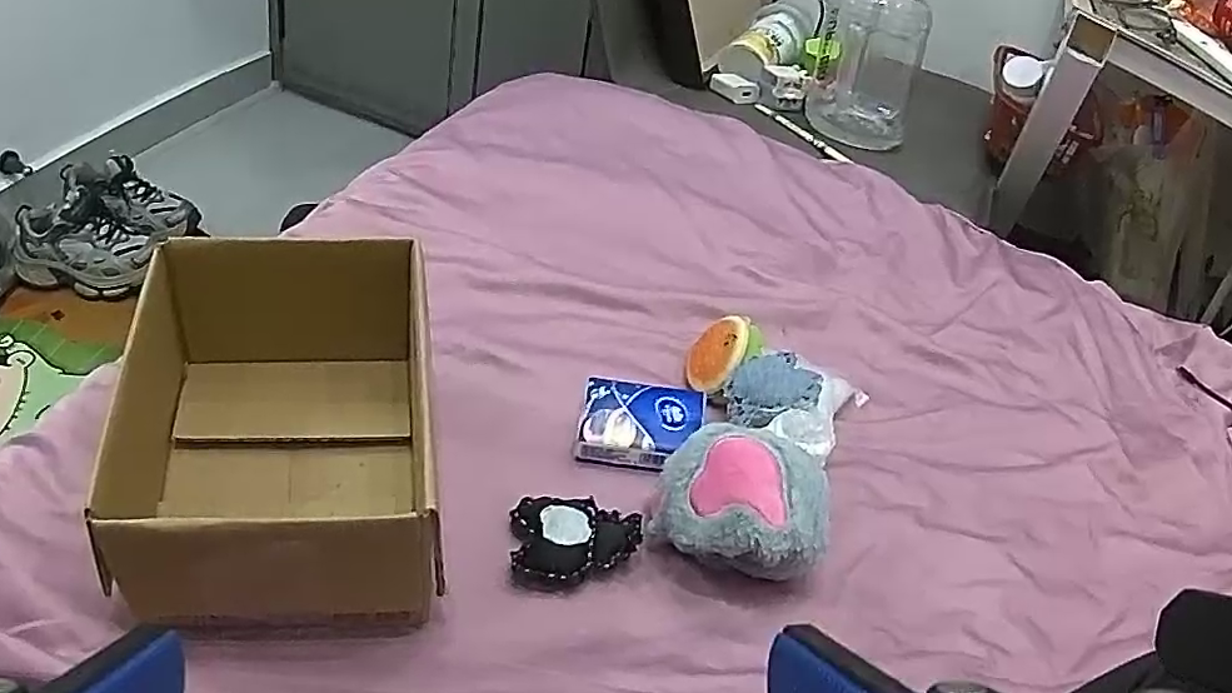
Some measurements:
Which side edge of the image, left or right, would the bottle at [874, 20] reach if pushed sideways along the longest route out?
left
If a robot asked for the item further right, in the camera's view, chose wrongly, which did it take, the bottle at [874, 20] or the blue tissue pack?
the blue tissue pack
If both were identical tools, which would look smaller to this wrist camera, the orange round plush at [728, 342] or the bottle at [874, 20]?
the bottle
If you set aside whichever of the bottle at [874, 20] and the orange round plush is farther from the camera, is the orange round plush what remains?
yes
